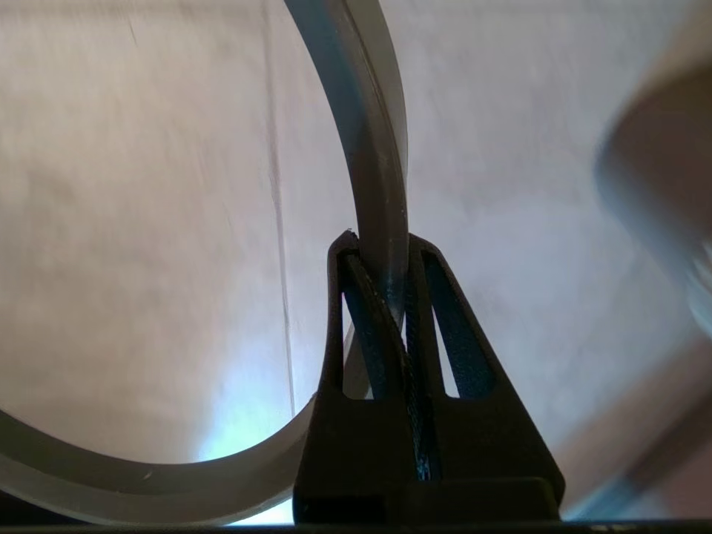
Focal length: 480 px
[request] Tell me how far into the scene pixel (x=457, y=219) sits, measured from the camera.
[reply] approximately 35 centimetres
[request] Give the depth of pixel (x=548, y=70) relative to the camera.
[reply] approximately 28 centimetres
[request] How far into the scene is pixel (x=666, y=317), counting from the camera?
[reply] approximately 52 centimetres
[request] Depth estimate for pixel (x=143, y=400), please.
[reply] approximately 41 centimetres
